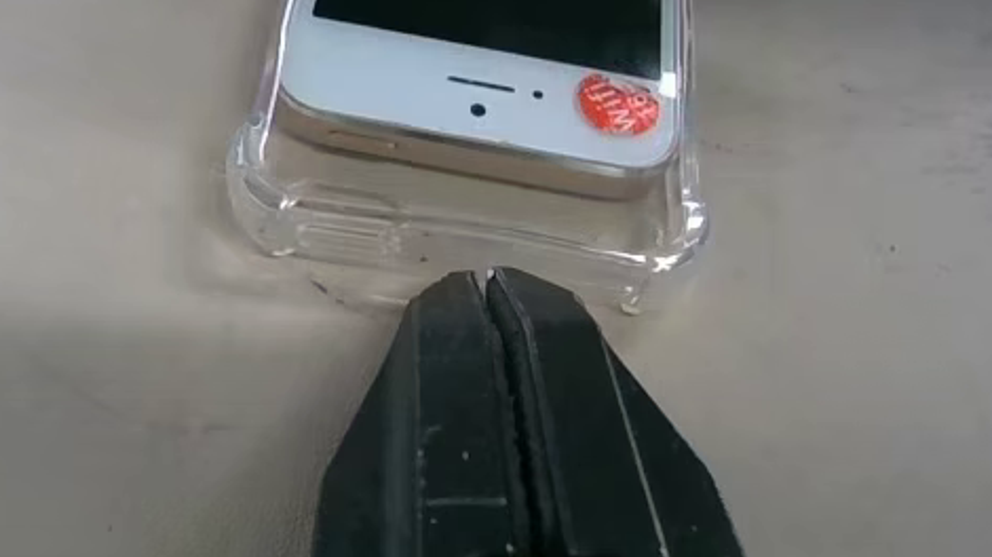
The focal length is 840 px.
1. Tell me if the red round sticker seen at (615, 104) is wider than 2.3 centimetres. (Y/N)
N
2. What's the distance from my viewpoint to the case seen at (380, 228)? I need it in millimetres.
The depth is 106 millimetres.
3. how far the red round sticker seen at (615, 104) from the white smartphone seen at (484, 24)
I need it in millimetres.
Somewhere around 21 millimetres.
